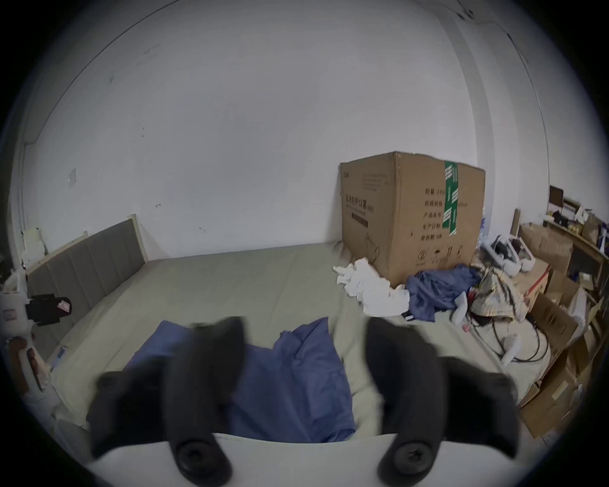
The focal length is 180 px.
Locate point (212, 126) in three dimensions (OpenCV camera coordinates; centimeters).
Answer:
(-56.3, -72.5, 86.8)

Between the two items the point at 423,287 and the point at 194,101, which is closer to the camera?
the point at 423,287

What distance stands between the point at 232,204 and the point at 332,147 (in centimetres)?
71.6

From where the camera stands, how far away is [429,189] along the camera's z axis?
497 mm

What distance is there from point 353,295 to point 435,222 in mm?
406

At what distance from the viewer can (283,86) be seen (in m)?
0.823

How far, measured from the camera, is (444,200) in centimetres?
51.3

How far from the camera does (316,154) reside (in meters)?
1.003

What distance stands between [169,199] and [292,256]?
93.0 centimetres

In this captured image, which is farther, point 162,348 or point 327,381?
point 162,348

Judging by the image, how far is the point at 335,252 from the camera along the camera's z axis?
100.7 cm

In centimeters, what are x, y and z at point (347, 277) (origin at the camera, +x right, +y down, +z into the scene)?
(17.8, 13.8, 72.0)

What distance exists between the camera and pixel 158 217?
1.015 m

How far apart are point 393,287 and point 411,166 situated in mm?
433

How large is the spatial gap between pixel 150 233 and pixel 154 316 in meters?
0.863

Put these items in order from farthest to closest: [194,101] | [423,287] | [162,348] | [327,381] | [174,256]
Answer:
[174,256]
[194,101]
[423,287]
[162,348]
[327,381]

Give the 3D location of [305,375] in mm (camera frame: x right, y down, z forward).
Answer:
(4, 300, 341)

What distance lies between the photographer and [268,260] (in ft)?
3.142

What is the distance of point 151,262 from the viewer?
1.053 metres

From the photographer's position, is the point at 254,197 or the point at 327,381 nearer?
the point at 327,381

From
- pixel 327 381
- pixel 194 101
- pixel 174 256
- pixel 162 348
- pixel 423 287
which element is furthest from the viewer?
pixel 174 256

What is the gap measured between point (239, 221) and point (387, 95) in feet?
4.370

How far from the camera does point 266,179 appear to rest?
1.027m
